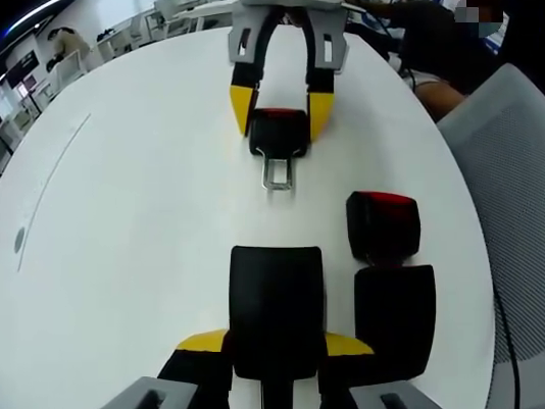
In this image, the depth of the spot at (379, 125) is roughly 0.222 m.
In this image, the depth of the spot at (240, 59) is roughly 0.163 m.
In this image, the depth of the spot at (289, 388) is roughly 0.081 m.
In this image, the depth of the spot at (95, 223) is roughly 0.151 m.
